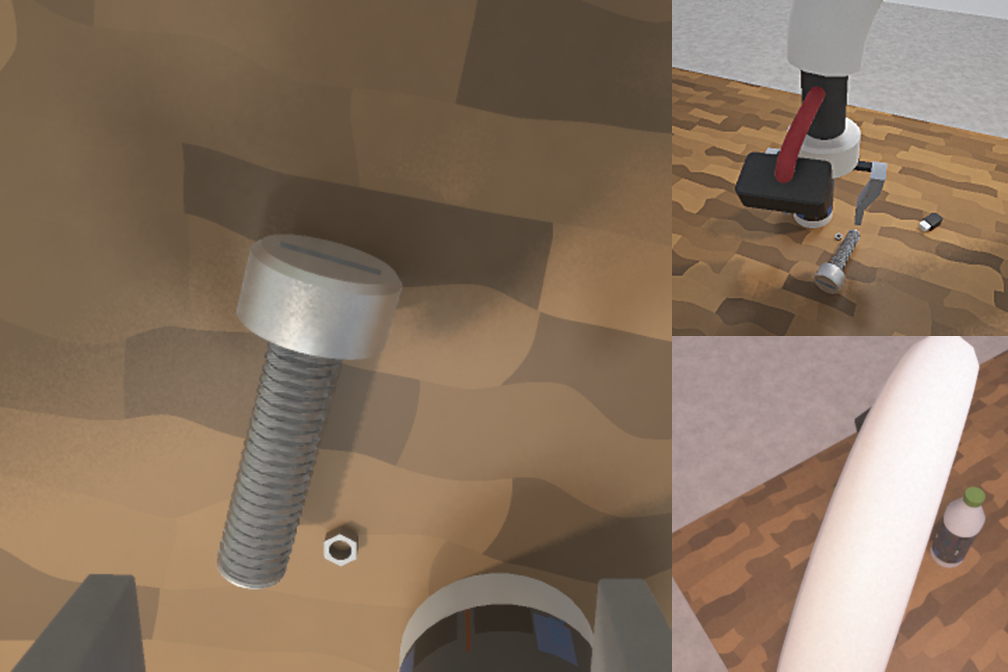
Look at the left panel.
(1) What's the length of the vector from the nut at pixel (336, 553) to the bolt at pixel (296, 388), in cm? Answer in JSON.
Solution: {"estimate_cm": 6.9}
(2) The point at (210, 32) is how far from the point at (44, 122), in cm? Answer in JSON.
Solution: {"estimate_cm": 5.0}
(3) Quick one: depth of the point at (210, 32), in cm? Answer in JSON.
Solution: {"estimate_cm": 20.4}
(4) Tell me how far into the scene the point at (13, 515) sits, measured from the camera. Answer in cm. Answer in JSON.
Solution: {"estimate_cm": 25.8}
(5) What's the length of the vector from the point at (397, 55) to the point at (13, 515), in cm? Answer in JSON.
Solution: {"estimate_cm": 17.8}
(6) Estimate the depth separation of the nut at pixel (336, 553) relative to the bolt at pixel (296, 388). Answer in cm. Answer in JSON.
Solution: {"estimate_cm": 4.4}
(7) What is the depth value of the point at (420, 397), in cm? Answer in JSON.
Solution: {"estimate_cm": 22.8}
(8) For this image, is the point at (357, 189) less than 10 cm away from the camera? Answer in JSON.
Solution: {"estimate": false}
